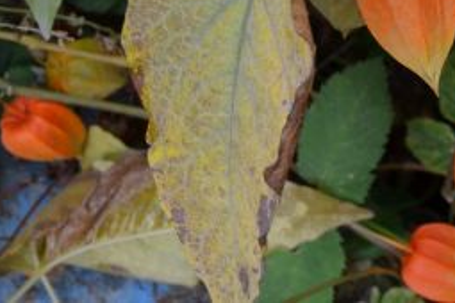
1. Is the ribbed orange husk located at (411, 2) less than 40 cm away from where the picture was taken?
No
